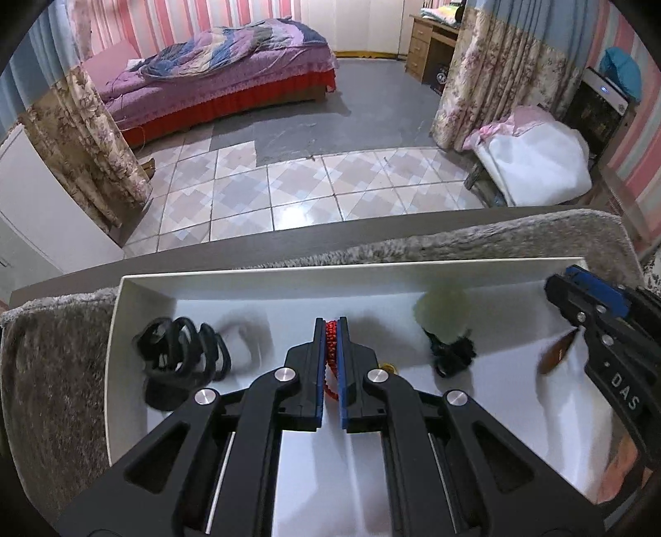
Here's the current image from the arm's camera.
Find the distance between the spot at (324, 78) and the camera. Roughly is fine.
Maybe 153 centimetres.
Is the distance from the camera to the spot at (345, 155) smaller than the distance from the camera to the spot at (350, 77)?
Yes.
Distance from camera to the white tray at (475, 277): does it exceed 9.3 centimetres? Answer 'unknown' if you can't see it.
Yes.
